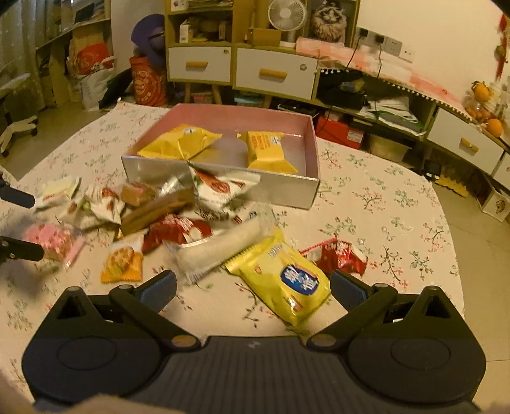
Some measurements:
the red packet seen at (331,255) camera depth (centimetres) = 21.3
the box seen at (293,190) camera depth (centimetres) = 27.4
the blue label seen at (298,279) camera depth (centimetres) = 19.7
